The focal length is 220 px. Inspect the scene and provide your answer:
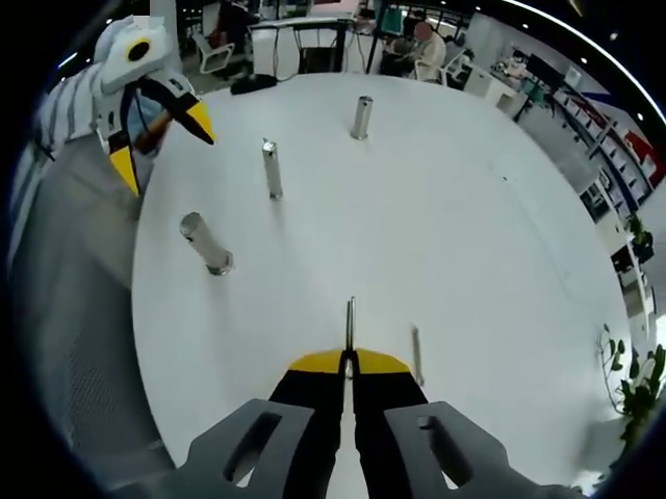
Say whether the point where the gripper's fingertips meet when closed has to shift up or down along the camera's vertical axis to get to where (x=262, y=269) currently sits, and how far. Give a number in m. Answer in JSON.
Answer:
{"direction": "up", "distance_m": 0.048}

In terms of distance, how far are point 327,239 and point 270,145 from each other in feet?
0.337

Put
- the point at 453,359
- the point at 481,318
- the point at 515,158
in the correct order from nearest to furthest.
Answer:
1. the point at 453,359
2. the point at 481,318
3. the point at 515,158

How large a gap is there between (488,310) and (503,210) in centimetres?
17.7

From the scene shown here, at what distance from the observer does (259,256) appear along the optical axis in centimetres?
18.9

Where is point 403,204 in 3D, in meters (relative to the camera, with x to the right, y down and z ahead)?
(0.067, -0.057, 0.241)

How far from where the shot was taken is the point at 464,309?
19.0 cm

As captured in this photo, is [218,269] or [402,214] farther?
[402,214]

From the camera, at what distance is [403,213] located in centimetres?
23.4

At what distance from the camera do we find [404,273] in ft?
0.655

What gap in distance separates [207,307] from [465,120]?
2.103 ft

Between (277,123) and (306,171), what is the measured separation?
0.135 meters

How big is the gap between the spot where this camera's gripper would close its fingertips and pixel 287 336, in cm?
6.0

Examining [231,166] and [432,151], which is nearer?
[231,166]

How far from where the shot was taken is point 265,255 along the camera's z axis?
19.0cm

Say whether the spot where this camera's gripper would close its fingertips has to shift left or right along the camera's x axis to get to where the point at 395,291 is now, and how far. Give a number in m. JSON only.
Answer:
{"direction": "right", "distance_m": 0.042}

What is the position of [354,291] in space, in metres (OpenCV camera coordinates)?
(0.008, 0.032, 0.186)

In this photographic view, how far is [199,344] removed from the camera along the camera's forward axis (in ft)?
0.471

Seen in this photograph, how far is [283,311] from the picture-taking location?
170 millimetres

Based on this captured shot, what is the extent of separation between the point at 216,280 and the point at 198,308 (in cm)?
3.1

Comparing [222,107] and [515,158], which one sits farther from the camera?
[515,158]

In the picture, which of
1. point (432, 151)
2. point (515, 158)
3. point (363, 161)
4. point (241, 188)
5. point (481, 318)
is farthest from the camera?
point (515, 158)

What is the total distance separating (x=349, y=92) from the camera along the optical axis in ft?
1.278

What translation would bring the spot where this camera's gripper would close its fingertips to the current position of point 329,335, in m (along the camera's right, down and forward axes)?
(-0.016, 0.003, 0.040)

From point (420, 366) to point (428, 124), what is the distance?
16.47 inches

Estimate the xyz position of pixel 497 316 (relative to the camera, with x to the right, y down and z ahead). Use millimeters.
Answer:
(167, 68, 190)

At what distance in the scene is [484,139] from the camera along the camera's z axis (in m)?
0.390
